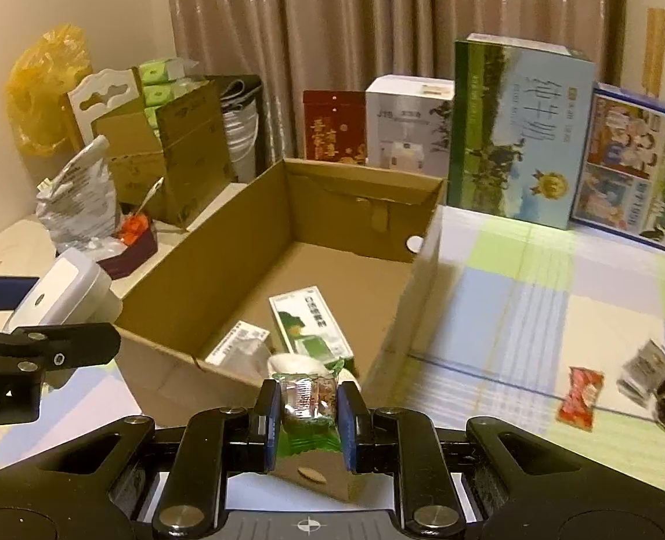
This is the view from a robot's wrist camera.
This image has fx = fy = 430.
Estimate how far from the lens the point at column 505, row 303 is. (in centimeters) 50.5 cm.
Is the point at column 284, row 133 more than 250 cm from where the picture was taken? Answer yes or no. No.
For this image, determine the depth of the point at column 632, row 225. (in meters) 0.588 m.
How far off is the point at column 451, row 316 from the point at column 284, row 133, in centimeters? 145.6 cm.
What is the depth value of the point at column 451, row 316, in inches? 19.4 in.
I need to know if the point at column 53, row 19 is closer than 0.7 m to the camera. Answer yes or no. No.
